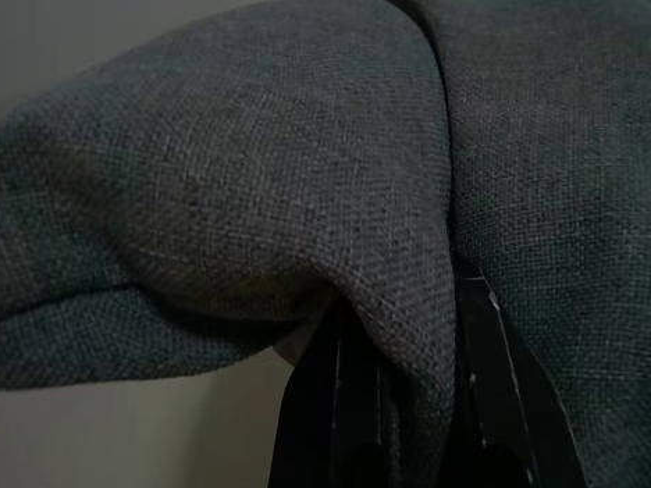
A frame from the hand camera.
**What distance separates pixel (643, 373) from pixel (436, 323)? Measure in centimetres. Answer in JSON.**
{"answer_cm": 3.5}

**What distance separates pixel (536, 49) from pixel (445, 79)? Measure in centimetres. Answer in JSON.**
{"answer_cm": 2.3}

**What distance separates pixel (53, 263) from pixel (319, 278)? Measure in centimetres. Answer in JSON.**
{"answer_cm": 3.7}

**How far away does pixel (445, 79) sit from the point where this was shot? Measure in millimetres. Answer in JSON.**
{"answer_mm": 112}

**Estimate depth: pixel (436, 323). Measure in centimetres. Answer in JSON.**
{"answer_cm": 7.1}

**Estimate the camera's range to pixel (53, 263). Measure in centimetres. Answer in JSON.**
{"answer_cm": 8.1}

